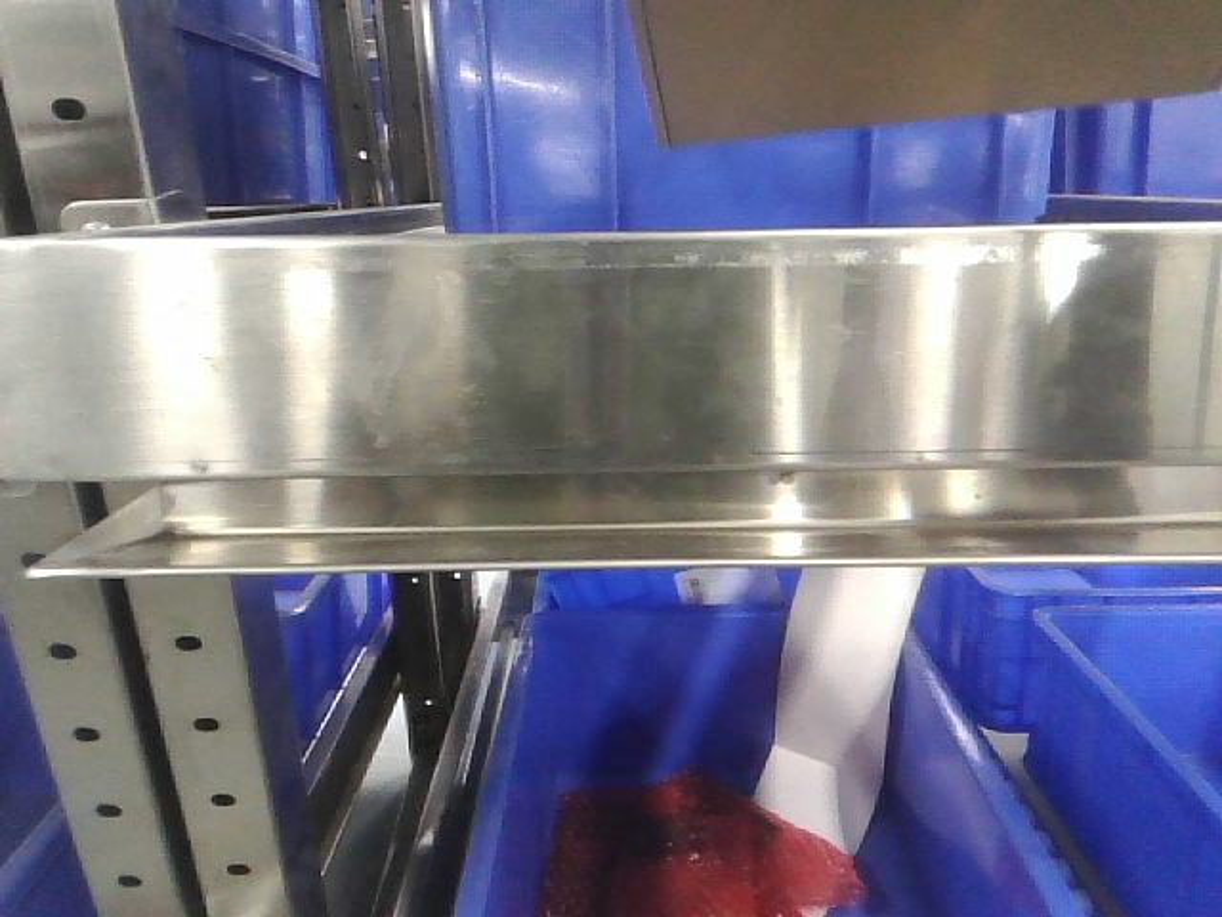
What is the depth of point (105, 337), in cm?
26.4
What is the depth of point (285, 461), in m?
0.273
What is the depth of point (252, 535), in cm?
31.2
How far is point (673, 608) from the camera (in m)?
0.936
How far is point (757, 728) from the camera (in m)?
0.907
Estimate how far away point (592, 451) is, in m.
0.274
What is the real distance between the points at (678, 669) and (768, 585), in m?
0.123
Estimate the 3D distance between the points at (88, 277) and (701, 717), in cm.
74.6
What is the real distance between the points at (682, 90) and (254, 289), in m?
0.199
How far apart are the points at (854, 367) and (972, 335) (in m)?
0.034
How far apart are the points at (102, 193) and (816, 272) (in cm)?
29.1
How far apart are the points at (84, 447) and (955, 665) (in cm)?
98.2
